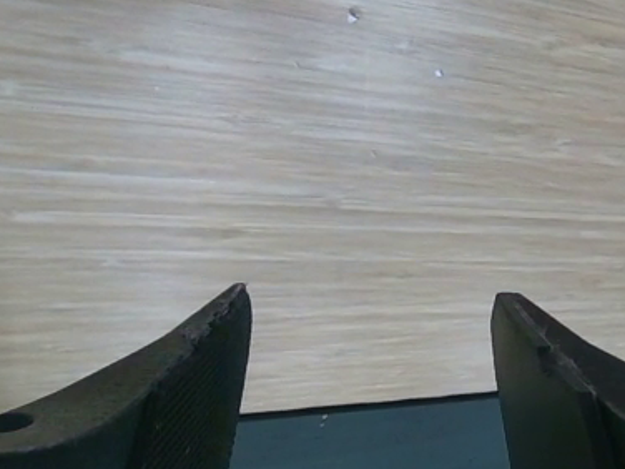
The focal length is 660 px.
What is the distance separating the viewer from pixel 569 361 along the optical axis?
3.75 inches

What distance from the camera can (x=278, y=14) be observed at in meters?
0.235

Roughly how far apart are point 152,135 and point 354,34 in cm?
8.5

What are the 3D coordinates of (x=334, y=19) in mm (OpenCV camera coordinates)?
(8, -80, 240)

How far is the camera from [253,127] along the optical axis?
258 mm

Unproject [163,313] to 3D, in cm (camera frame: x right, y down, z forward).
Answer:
(-6.5, 3.5, 29.9)

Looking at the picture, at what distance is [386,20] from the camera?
24.5 centimetres

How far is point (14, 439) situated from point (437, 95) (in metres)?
0.230

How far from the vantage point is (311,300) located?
316mm

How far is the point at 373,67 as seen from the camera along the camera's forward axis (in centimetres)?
25.5

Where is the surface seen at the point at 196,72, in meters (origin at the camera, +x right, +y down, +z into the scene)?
(-0.041, -0.059, 0.240)

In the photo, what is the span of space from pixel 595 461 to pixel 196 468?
0.062 m

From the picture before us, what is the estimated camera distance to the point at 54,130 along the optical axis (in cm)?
24.1

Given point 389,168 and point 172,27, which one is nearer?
point 172,27

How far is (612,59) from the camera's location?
0.279 meters

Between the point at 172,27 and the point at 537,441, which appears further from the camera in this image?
the point at 172,27

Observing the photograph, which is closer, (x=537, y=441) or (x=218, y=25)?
(x=537, y=441)

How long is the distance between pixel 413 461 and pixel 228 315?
31.8cm

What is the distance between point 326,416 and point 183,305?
116mm

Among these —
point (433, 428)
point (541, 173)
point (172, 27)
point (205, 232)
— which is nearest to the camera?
point (172, 27)

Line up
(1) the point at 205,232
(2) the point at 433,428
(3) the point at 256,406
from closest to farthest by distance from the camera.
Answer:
(1) the point at 205,232, (3) the point at 256,406, (2) the point at 433,428

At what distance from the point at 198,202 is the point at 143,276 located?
42 mm

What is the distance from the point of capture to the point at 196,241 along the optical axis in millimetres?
282
